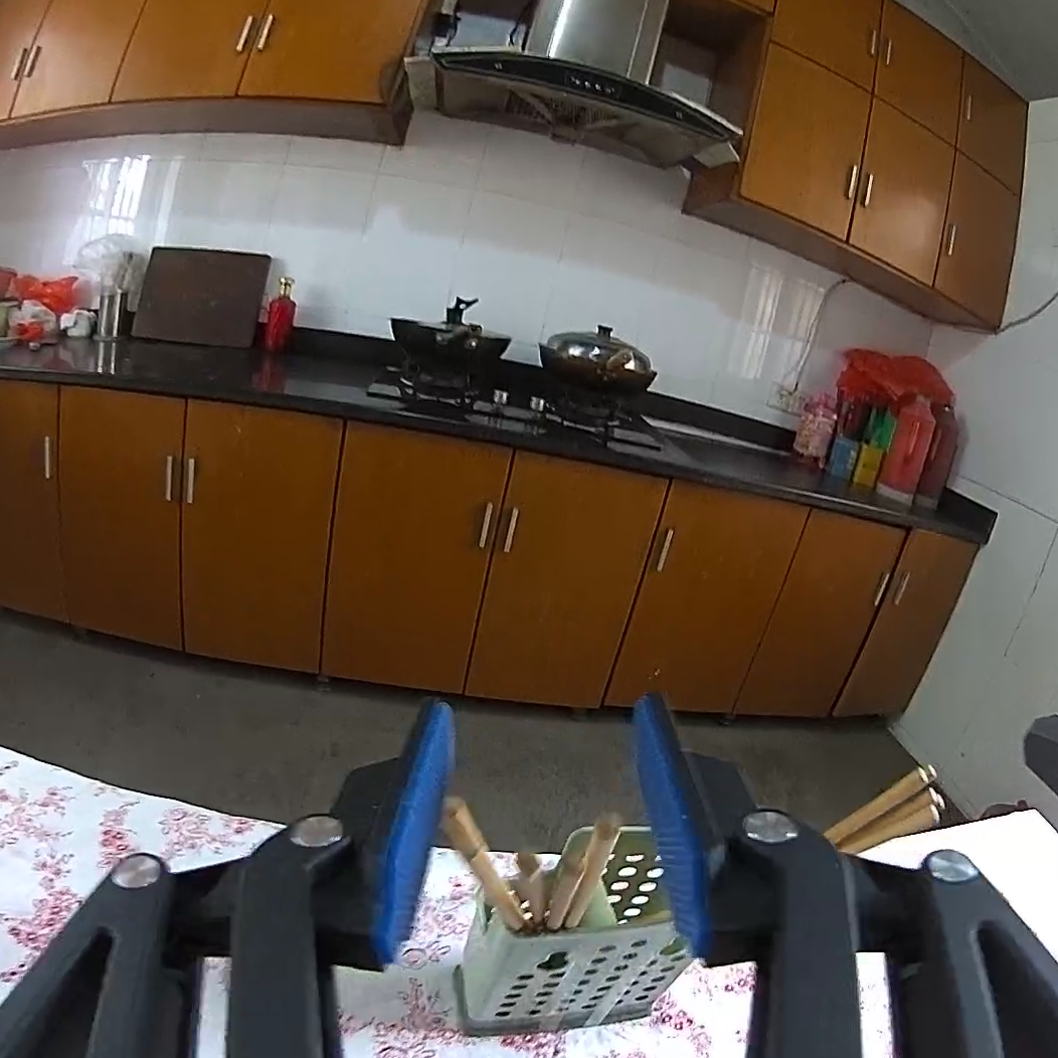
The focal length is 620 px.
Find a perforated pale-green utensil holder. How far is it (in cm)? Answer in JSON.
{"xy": [604, 972], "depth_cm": 27.2}
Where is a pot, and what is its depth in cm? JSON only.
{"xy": [598, 363], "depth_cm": 144.7}
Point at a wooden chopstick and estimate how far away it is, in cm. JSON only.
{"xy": [459, 826], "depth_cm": 16.7}
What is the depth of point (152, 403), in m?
1.133
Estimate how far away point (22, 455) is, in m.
1.105
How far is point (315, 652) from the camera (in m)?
1.445
